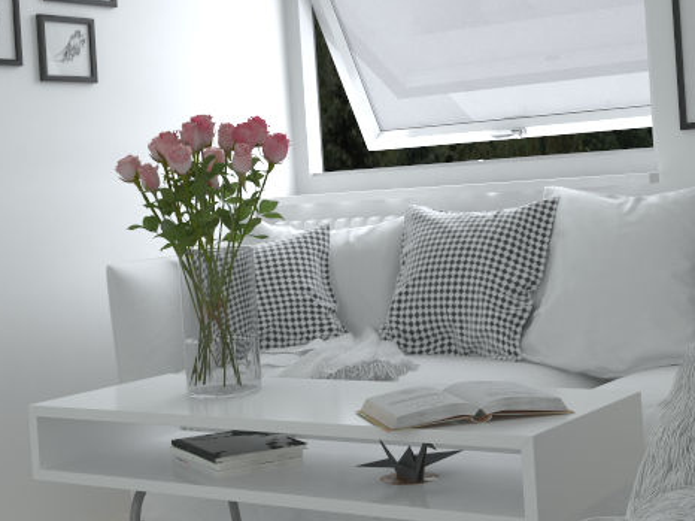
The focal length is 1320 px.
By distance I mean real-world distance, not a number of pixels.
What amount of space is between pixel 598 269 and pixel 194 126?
122 centimetres

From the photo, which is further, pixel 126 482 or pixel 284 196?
pixel 284 196

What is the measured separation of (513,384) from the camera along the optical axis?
2.51 meters

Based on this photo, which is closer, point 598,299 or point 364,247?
point 598,299

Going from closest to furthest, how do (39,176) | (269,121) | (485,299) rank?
1. (485,299)
2. (39,176)
3. (269,121)

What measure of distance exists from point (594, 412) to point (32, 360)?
75.6 inches

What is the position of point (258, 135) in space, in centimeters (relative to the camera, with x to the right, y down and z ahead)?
(-19, -27, 284)

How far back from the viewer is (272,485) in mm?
2548

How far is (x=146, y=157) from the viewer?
4.15m

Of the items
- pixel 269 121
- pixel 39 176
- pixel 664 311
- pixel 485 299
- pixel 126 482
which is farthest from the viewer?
pixel 269 121

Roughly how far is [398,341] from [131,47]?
127 centimetres

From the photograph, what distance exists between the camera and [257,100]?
4607 mm

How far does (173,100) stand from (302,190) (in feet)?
2.30

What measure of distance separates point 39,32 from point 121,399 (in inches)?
54.6

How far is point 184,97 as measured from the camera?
429 cm

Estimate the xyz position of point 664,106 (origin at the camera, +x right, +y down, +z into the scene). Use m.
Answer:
(0.92, -0.45, 3.83)

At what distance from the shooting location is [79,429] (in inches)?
116

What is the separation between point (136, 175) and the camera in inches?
111

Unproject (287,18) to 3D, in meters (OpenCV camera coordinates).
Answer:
(-0.22, -0.87, 4.74)

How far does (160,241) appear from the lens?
4.19 m

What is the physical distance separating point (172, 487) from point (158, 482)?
0.04 m

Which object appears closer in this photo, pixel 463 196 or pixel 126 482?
pixel 126 482

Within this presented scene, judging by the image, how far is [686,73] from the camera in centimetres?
377
